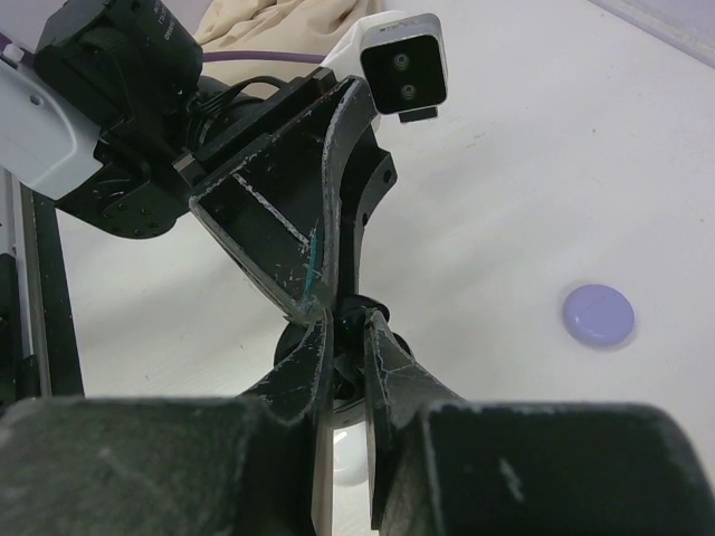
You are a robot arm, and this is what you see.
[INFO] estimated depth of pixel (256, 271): 6.7in
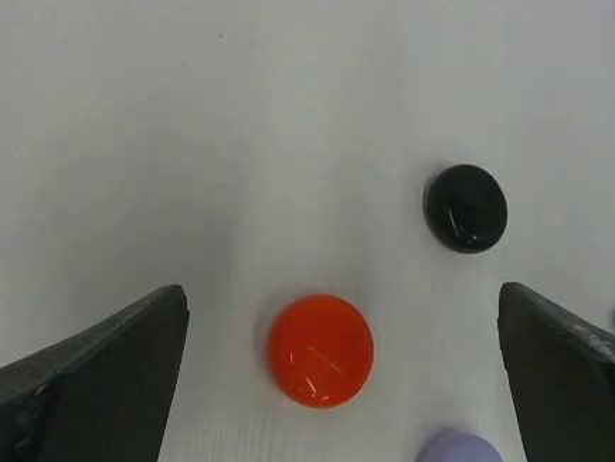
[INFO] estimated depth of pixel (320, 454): 9.6in
